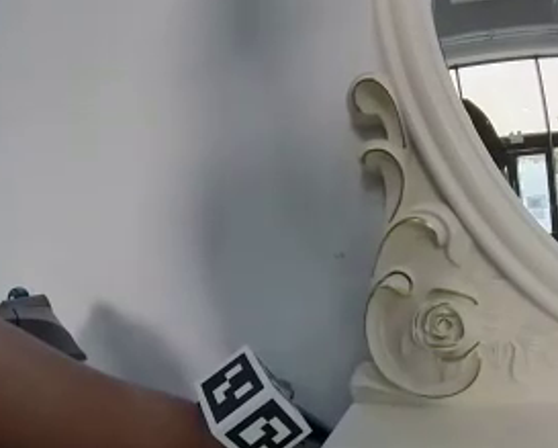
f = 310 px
point [426, 359] depth value = 10in.
farther from viewpoint point [254, 230] vs point [407, 117] = Point [254, 230].
more distant of point [460, 320] / point [289, 242] = Point [289, 242].
